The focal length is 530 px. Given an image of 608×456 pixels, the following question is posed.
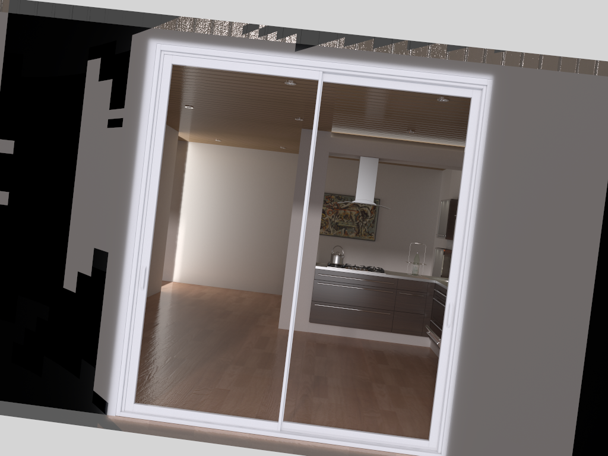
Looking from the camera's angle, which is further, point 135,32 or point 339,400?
point 339,400

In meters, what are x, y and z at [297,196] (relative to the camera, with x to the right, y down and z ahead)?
(-0.08, -0.43, 7.05)

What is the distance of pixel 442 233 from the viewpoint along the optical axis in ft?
26.1

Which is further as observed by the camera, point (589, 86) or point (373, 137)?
point (373, 137)

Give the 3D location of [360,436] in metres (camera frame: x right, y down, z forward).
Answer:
(0.39, 1.45, 3.67)

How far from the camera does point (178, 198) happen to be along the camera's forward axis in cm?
1008

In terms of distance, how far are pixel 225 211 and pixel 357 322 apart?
4.09 meters

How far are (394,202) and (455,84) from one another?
21.0 ft

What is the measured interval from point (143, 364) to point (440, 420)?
273 centimetres

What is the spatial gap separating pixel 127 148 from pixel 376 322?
4.36 m

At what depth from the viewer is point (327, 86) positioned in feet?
15.2

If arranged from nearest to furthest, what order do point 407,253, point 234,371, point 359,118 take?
point 234,371 < point 359,118 < point 407,253

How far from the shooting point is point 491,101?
3.54m

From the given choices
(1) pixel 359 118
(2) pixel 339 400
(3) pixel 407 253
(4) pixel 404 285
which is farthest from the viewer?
(3) pixel 407 253

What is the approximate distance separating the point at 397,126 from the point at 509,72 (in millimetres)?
2608

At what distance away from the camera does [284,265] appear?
10.0m

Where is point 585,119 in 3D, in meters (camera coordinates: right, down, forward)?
(1.88, -0.73, 3.52)

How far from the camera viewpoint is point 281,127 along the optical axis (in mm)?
7181

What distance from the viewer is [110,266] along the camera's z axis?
3.66 metres

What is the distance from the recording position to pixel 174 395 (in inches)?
165

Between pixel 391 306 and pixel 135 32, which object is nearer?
pixel 135 32

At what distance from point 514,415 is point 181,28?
348 centimetres

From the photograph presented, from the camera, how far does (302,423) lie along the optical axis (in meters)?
3.70
